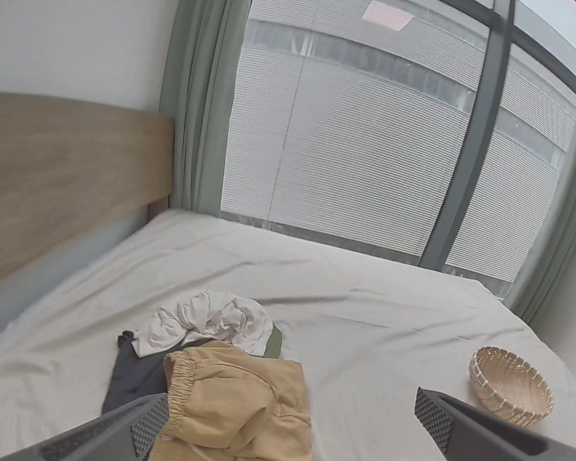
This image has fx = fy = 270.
How far from the camera would you say pixel (432, 128) is? Measure in meters. Digits only.
Answer:
1.41
How far from the camera would you say pixel (183, 428) is? Measure in meters. Digits only.
Answer:
0.26
How far from the camera would you say pixel (60, 133) is? Measure in meters. Digits only.
Answer:
0.54
